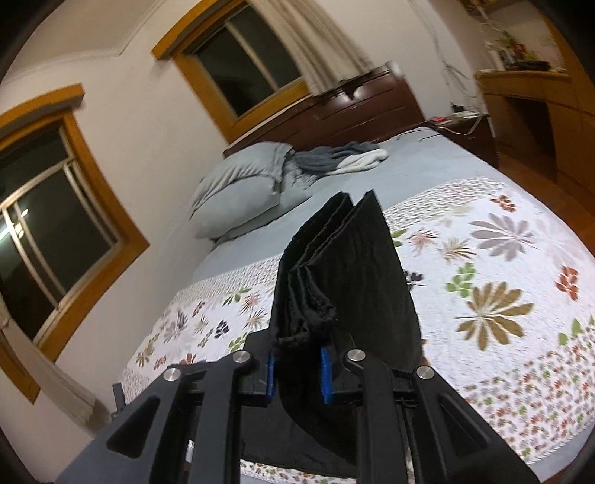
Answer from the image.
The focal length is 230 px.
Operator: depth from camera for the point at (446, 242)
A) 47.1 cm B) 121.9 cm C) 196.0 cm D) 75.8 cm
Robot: A)
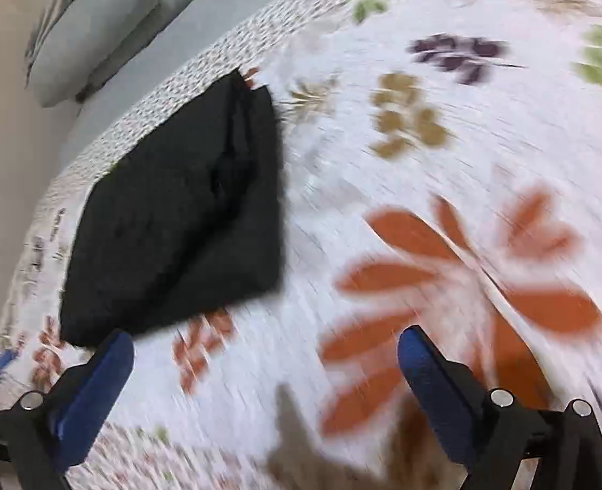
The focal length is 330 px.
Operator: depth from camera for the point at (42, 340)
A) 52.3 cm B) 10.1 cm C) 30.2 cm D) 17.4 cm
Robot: A)
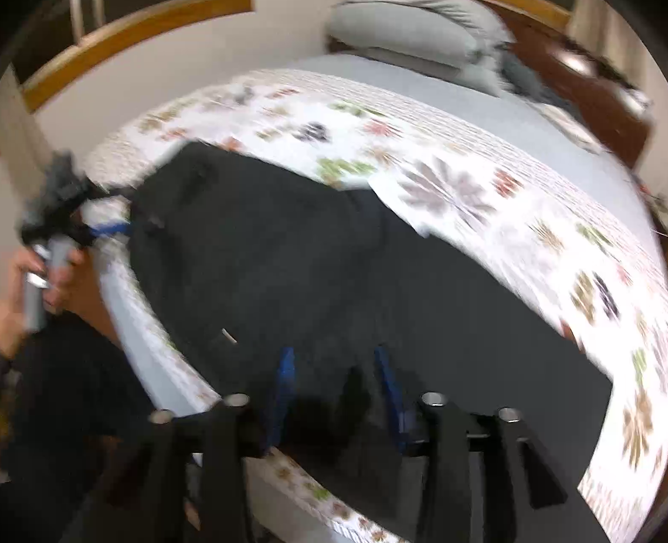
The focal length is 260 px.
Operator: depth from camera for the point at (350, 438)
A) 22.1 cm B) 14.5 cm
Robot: B)
